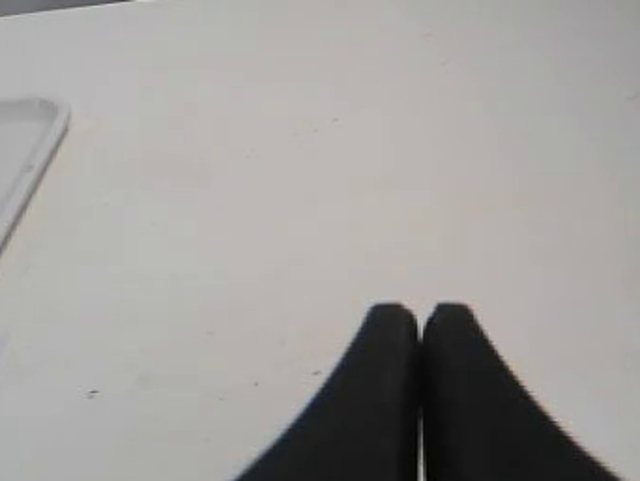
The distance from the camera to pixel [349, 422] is 0.09 m.
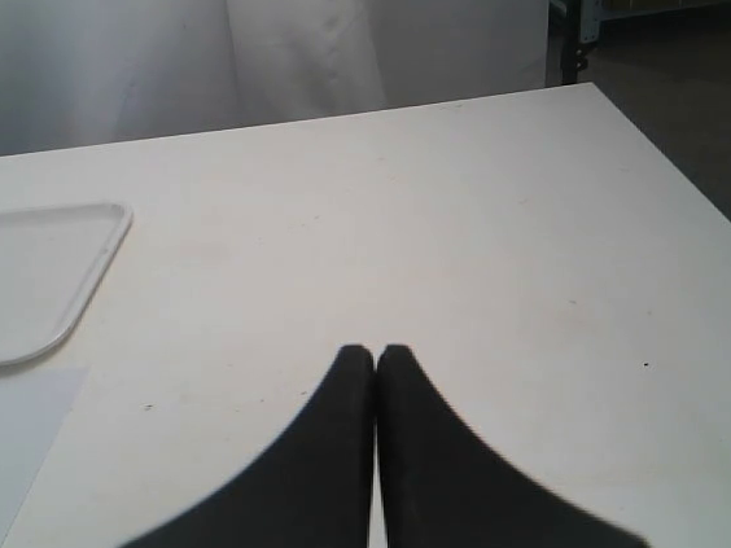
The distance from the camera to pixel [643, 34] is 2.74 m.
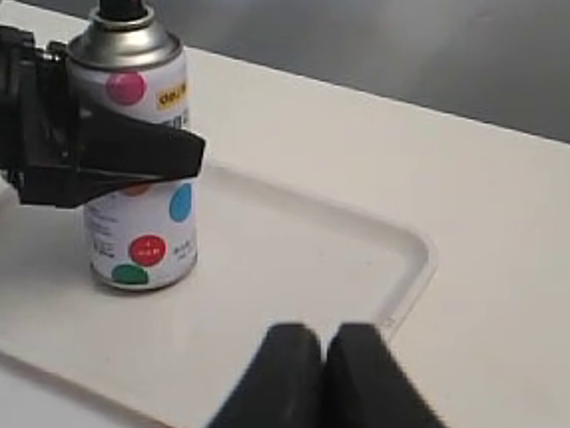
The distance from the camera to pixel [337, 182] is 0.64 m.
